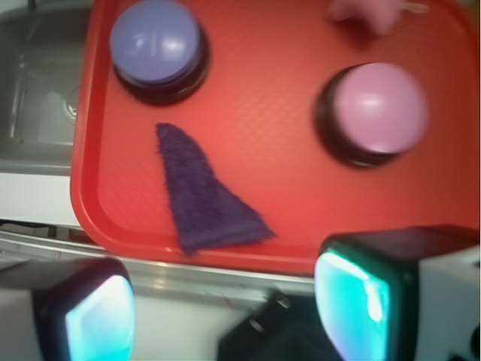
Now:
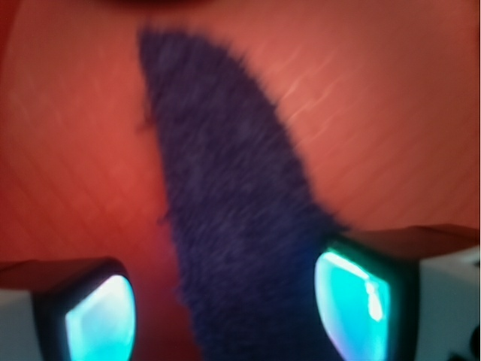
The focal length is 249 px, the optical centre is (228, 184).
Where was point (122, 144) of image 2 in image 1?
[149, 159]
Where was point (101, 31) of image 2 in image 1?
[140, 117]
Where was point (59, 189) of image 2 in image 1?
[126, 176]
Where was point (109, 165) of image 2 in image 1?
[145, 167]
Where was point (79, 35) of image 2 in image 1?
[132, 119]
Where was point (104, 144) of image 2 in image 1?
[143, 159]
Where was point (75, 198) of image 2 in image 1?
[132, 179]
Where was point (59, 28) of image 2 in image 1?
[124, 116]
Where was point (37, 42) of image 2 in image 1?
[115, 121]
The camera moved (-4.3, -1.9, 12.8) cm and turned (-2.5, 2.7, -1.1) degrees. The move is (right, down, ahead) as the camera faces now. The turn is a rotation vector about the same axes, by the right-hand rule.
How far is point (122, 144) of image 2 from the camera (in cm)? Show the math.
In image 1: (149, 159)
Lens distortion: small
Without the rotation = (149, 159) rotated by (2.5, -2.7, 1.1) degrees = (136, 146)
Shift in x = 136 − 122 = 14 px
Pixels from centre = 136 − 228 = -92 px
Depth = (focal length × move right − pixels from centre × move ahead) ÷ shift = (249 × (-4.3) − (-92) × 12.8) ÷ 14 = (-1070.7 − (-1177.6)) ÷ 14 = 106.9 ÷ 14 = 7.6 cm
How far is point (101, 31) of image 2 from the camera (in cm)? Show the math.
In image 1: (140, 117)
Lens distortion: too large to triangulate
Depth by eye ≈ 7.5 cm
